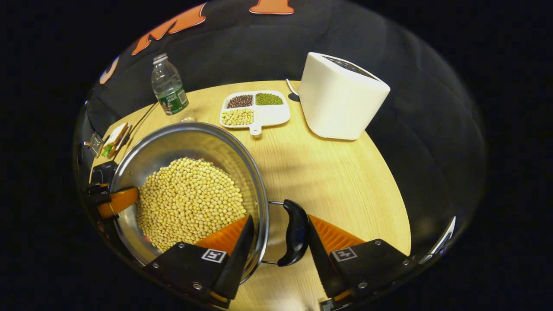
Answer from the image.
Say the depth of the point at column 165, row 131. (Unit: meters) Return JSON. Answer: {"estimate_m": 0.170}
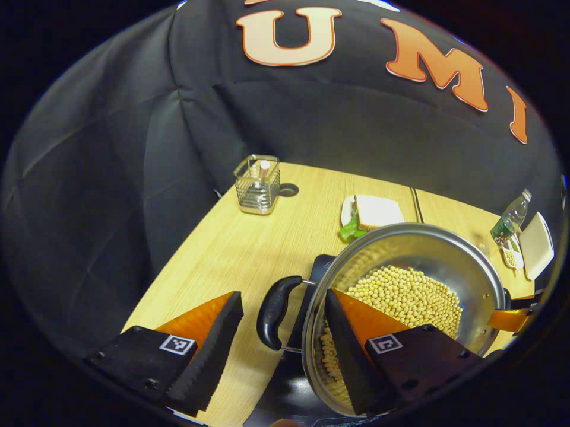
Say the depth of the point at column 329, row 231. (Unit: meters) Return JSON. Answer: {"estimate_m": 0.377}
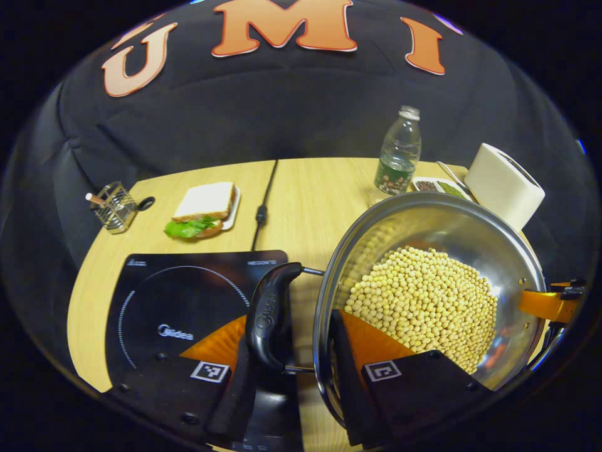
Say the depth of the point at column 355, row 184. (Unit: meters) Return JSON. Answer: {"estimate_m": 0.404}
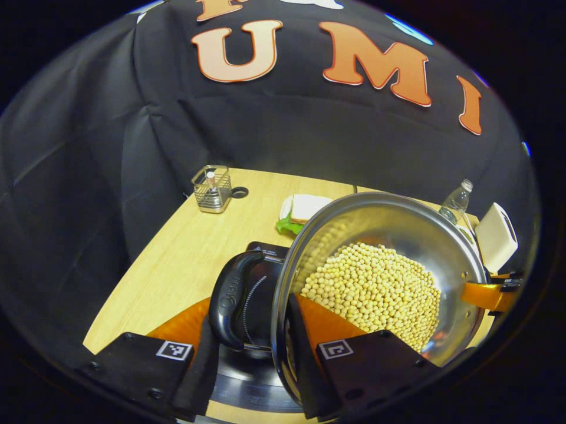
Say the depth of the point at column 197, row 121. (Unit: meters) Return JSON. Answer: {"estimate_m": 0.558}
